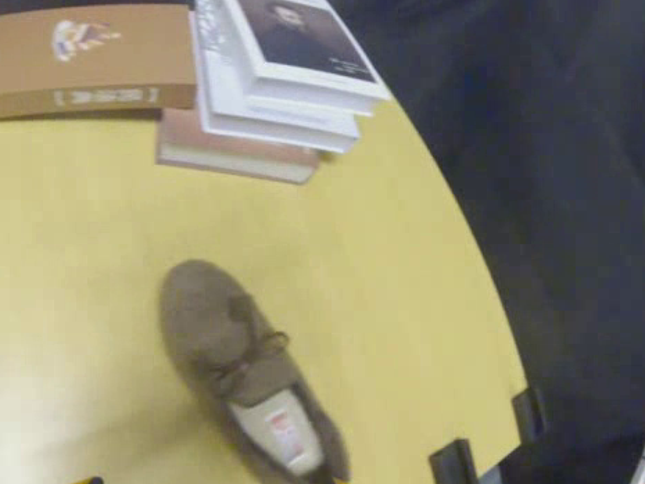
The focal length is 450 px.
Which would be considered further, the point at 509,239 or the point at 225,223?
the point at 509,239

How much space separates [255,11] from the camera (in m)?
0.459

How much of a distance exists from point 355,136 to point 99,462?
0.422 meters

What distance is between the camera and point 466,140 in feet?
3.501

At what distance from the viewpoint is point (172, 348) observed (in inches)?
12.32

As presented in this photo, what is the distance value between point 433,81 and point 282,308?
0.927 metres

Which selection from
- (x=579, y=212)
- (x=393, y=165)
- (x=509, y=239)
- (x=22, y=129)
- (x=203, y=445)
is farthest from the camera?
(x=509, y=239)

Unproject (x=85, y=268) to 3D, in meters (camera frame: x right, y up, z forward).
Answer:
(-0.194, -0.020, 0.340)

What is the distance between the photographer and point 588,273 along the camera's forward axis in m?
0.897

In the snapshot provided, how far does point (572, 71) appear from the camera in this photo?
797 millimetres

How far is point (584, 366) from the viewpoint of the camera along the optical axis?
93.7 cm

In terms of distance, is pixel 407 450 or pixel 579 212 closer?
pixel 407 450

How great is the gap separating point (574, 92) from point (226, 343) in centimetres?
92.4

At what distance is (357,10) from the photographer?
2.651 feet

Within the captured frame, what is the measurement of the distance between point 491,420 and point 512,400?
5.3 cm

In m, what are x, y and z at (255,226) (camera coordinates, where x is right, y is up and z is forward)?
(-0.065, 0.018, 0.446)

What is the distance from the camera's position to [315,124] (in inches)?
17.66

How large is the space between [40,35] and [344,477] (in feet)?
1.828

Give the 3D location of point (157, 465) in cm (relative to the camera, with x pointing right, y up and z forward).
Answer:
(-12.1, -19.4, 28.9)

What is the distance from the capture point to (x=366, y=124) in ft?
2.060

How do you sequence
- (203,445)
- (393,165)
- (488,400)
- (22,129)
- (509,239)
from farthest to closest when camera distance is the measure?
(509,239) → (393,165) → (488,400) → (22,129) → (203,445)

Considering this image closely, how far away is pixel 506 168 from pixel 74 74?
91.9 cm

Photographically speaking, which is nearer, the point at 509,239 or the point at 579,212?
the point at 579,212
